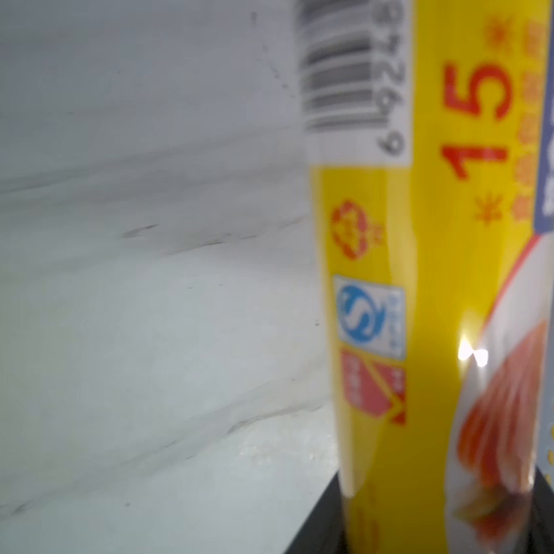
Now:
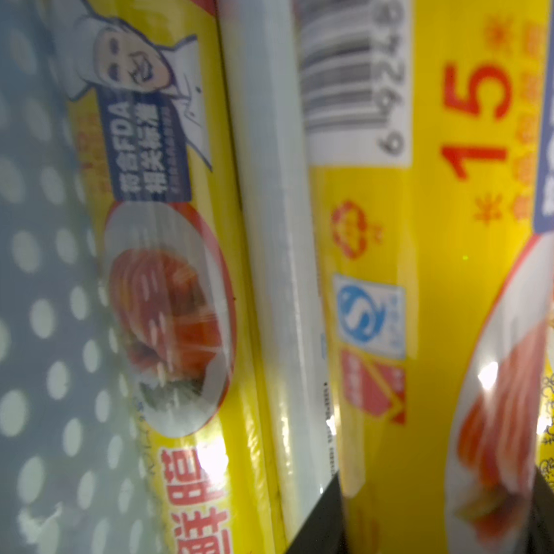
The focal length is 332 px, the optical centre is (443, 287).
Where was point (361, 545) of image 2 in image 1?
on the gripper
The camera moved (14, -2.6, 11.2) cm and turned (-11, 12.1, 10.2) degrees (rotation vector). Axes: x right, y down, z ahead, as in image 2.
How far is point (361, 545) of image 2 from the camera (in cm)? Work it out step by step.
In image 1: it moves with the camera, so can't triangulate
Depth by eye ≈ 6.2 cm
